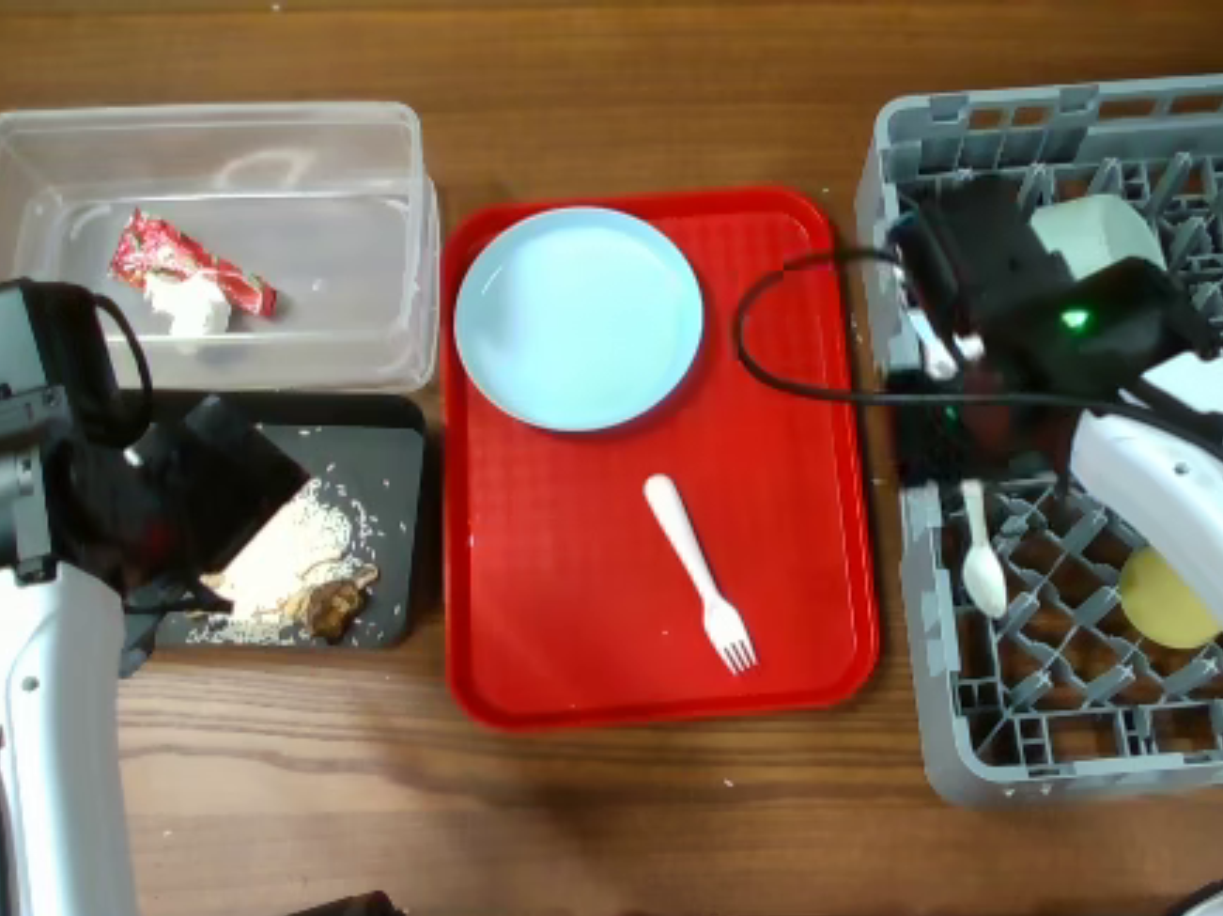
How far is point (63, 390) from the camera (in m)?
0.51
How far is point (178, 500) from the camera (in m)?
0.60
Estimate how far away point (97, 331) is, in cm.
55.5
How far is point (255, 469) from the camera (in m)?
0.66
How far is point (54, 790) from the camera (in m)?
0.42
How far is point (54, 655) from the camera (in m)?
0.43
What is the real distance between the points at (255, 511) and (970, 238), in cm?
37.0
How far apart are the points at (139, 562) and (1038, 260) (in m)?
0.41
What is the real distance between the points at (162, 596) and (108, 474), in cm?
15.7
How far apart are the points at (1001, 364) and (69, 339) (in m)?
0.39
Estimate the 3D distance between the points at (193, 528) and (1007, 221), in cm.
40.3
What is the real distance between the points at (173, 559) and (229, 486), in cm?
5.9
